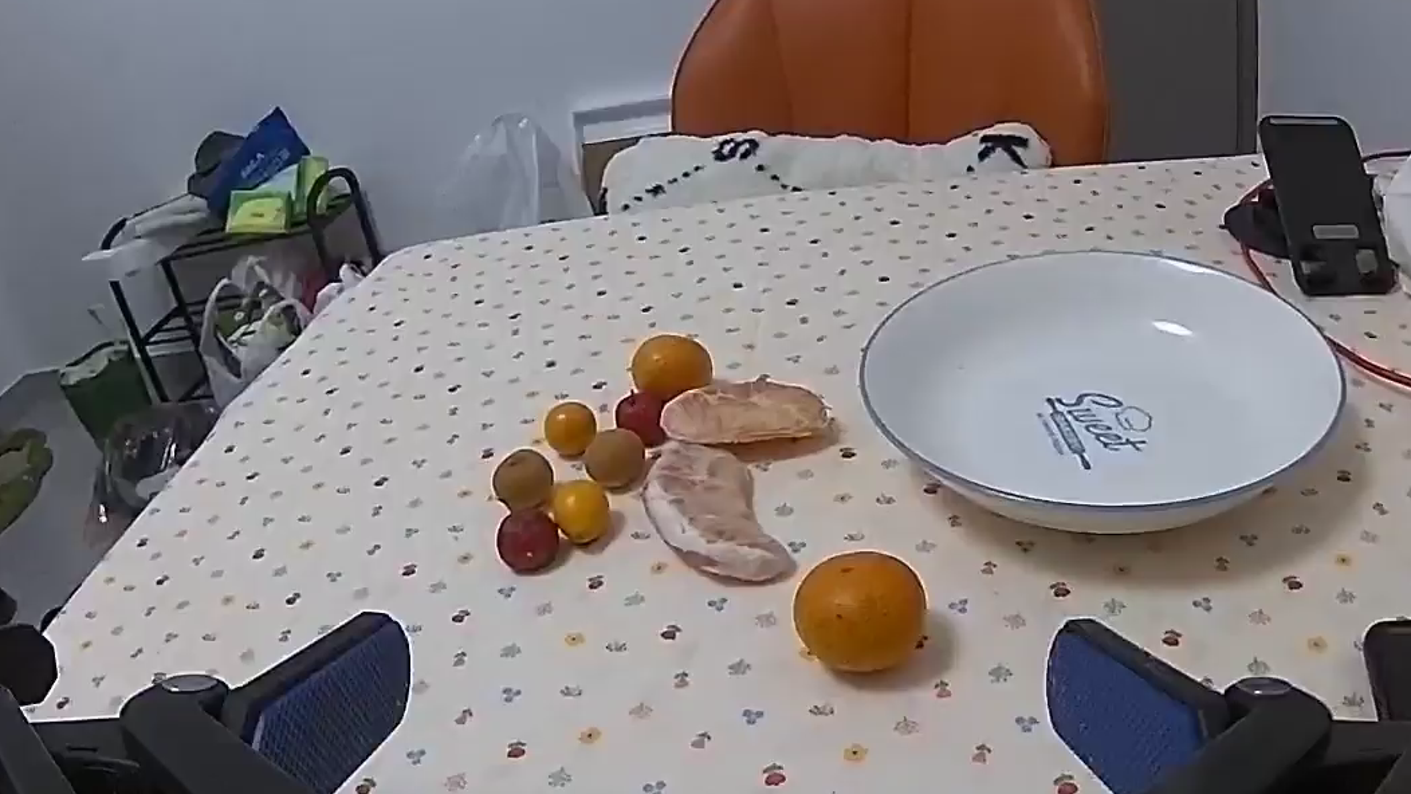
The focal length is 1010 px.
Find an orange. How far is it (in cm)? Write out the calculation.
Position in the image: (861, 602)
Edge pixels: (793, 611), (926, 611)
Span in pixels = 926 − 793 = 133 px
Real span ≈ 4.3 cm
Distance from the camera = focal length × real span ÷ span in pixels = 1010 × 4.3 ÷ 133 = 32.7 cm
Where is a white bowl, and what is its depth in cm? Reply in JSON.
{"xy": [1092, 390], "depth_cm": 43.1}
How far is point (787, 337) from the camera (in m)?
0.54
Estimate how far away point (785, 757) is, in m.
0.30
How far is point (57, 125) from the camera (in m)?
2.02
